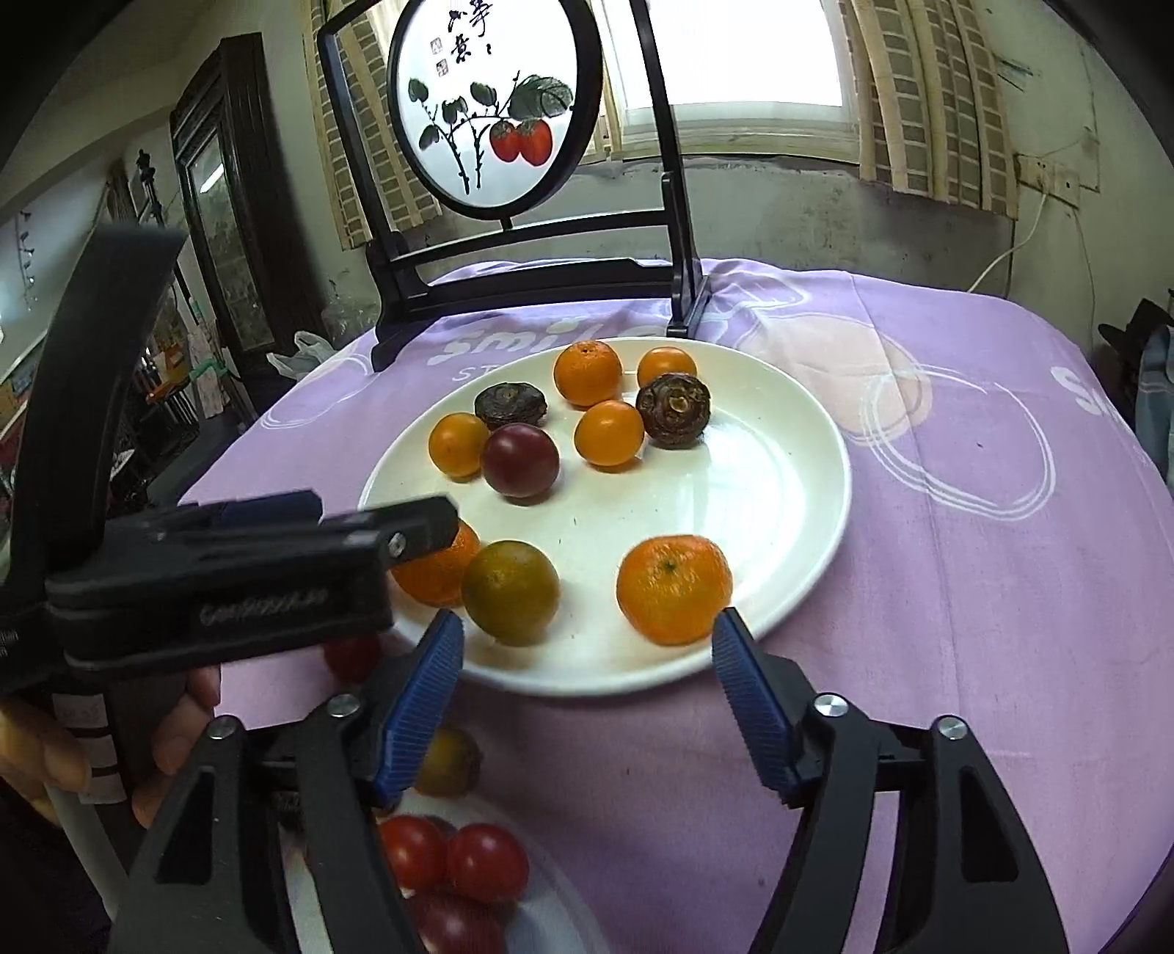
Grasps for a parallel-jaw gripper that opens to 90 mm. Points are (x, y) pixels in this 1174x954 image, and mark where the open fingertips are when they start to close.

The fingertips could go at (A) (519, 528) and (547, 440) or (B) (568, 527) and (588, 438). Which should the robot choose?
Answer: A

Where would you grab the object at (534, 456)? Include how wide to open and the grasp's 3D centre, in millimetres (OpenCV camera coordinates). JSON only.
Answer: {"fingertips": [[464, 485], [593, 465]], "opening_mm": 75, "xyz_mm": [-35, -13, 248]}

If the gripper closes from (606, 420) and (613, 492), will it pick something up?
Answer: Yes

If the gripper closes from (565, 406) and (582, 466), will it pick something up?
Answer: No

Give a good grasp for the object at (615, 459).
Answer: [[572, 434], [663, 466]]

